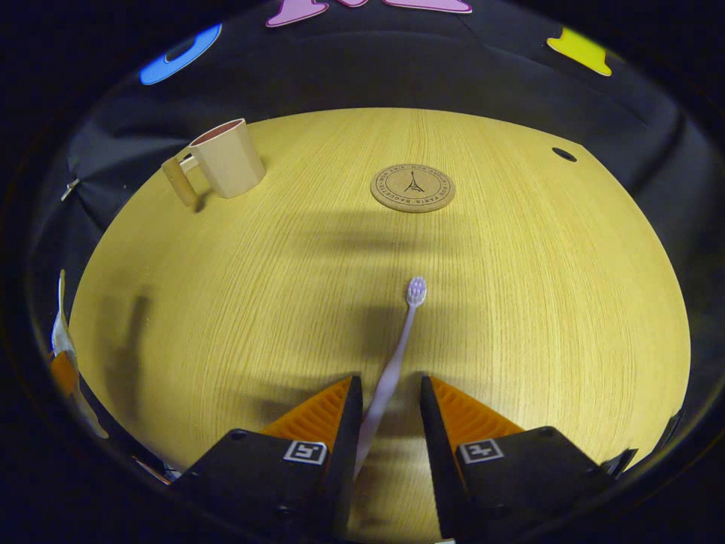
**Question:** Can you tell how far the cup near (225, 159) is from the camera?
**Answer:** About 22.6cm.

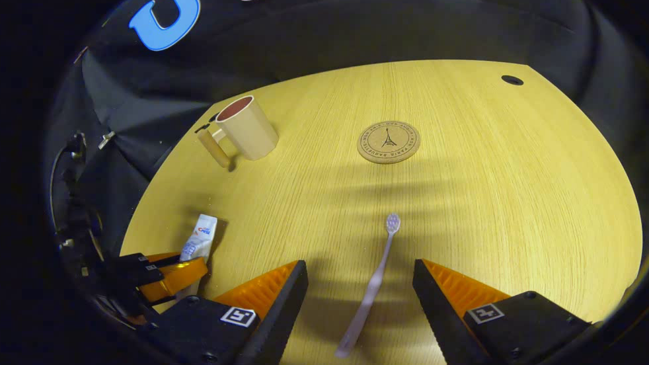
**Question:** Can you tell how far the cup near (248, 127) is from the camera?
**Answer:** About 32.0cm.

